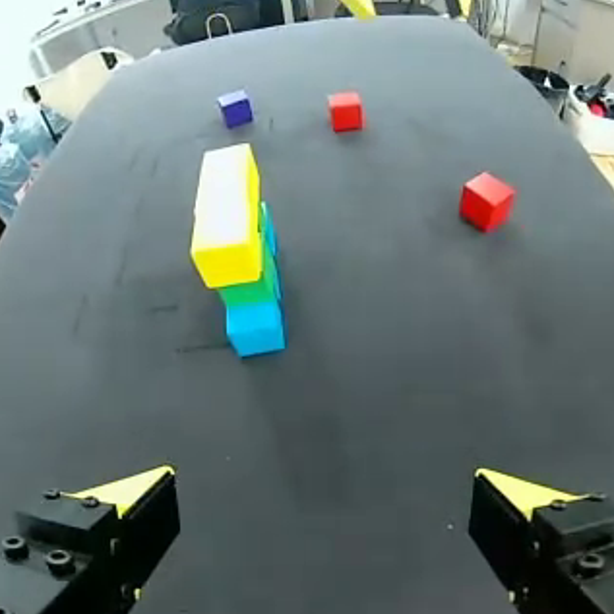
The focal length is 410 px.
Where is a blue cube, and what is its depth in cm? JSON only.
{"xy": [254, 326], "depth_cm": 24.0}
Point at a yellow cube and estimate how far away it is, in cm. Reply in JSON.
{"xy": [223, 212], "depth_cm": 20.7}
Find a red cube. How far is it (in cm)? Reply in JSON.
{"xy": [487, 200], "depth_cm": 27.4}
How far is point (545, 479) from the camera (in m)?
0.20
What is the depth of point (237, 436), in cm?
23.5
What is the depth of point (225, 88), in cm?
48.0
